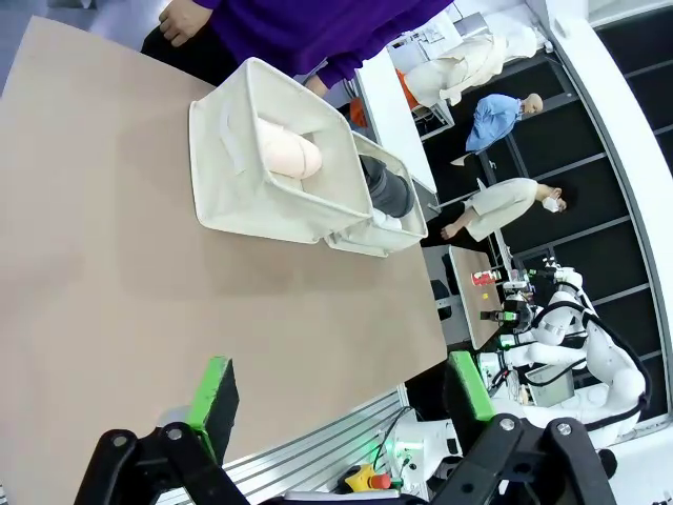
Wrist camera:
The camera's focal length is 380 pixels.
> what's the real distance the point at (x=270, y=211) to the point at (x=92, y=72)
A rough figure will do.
334 mm
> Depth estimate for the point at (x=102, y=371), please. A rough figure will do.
330 mm
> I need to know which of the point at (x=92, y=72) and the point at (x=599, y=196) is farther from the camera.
the point at (x=599, y=196)
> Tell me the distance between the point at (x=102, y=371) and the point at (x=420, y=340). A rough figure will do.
829 mm
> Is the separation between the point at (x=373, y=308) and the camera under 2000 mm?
yes
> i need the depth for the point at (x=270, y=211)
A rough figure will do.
530 mm
